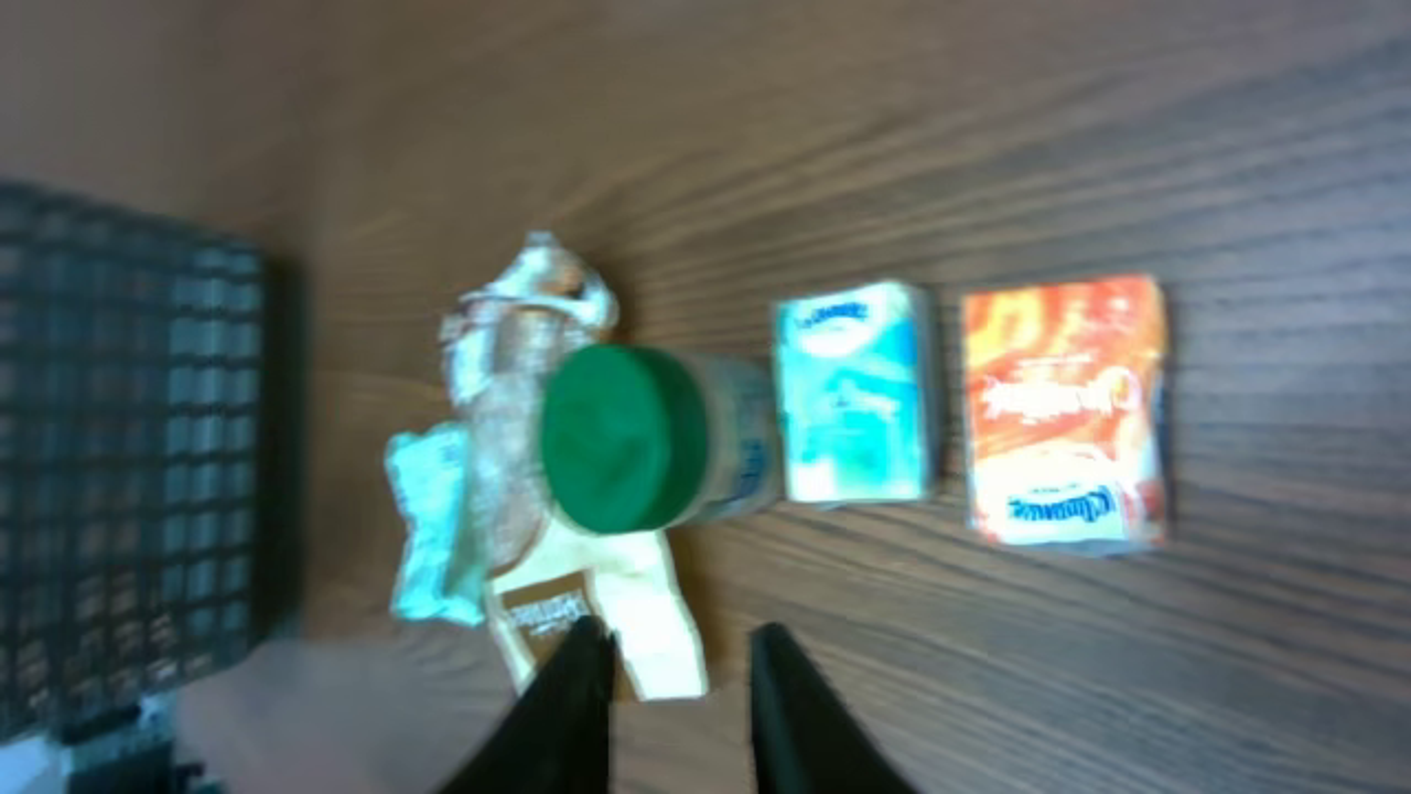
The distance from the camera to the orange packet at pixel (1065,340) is 20.0 cm.
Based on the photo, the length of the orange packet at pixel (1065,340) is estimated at 7.4 cm.
